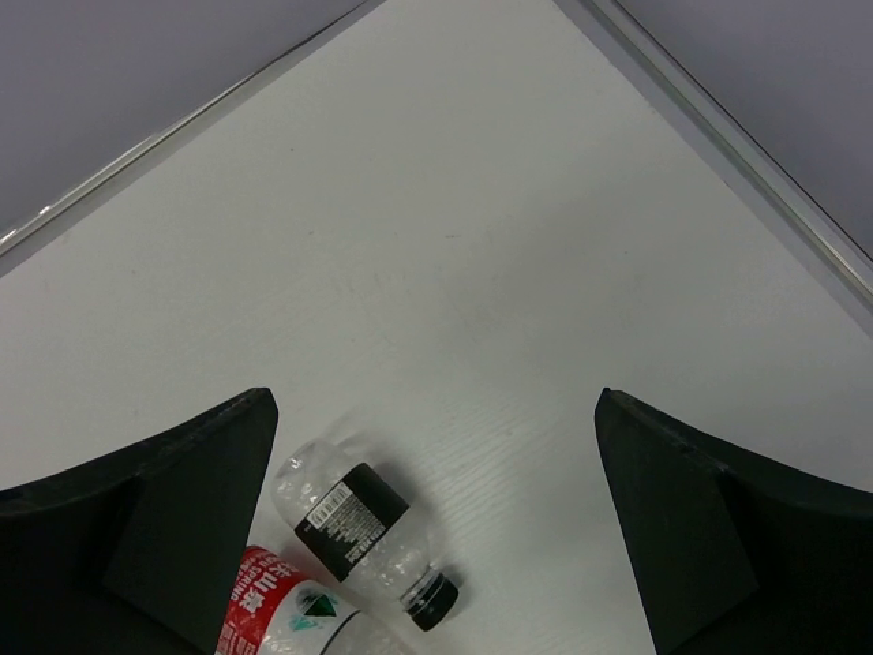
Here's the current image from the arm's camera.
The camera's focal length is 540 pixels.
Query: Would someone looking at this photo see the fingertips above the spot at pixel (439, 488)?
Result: yes
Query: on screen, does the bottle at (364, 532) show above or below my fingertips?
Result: below
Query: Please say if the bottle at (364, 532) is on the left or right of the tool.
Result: left
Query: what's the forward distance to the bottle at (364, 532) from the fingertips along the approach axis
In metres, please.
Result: 0.033
